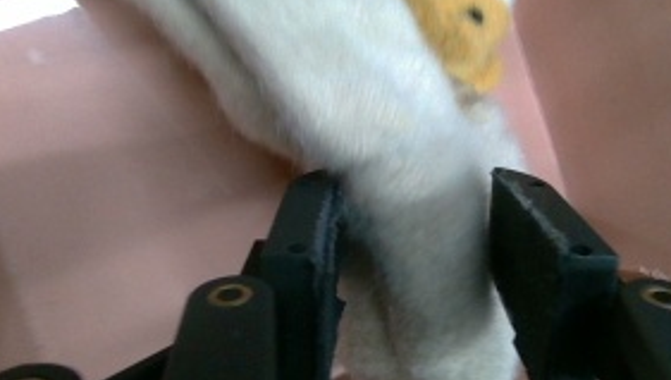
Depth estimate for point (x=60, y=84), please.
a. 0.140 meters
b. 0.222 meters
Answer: a
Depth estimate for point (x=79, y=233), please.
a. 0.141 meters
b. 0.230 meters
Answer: a
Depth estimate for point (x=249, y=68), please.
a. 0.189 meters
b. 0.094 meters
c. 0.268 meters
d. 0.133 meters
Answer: b
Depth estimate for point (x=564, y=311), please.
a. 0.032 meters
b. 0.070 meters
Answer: b
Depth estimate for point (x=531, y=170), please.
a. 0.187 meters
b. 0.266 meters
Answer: a
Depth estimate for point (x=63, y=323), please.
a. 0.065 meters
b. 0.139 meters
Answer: b
